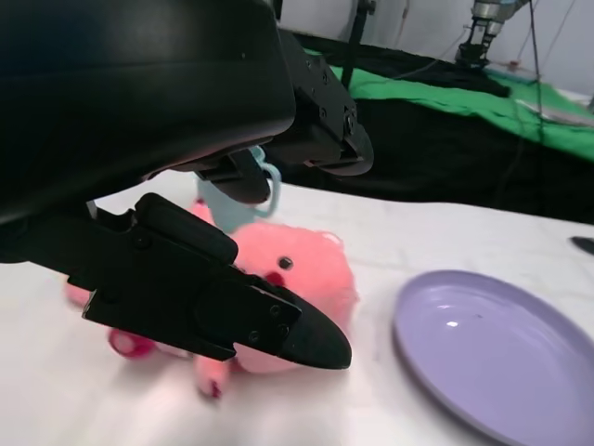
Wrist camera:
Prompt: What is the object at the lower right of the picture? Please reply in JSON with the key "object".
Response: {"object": "plate"}

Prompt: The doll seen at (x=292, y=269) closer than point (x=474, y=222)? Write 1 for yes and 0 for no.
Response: 1

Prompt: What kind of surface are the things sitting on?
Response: A white tabletop

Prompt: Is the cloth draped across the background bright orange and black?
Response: No, it's green and black.

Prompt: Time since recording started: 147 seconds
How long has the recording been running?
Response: The recording has been running for 147 seconds.

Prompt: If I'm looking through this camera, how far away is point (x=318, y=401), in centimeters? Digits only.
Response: 28.5

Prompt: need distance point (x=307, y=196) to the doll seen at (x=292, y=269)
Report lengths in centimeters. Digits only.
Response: 30.4

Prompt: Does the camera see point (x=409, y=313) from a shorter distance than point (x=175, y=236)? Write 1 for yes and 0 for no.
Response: 0

